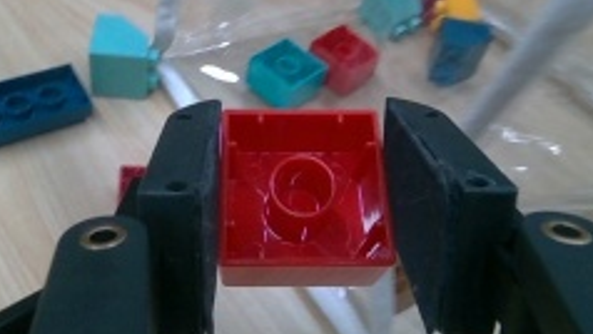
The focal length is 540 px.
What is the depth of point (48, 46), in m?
0.309
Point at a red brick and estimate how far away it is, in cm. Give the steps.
Location: (302, 200)
Endpoints: (307, 110), (307, 285)
Size in the image = 285 − 110 = 175 px
Physical size ≈ 3.3 cm
Distance = focal length × physical size ÷ size in the image = 540 × 3.3 ÷ 175 = 10.2 cm
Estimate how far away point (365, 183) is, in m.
0.109
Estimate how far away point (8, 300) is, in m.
0.209
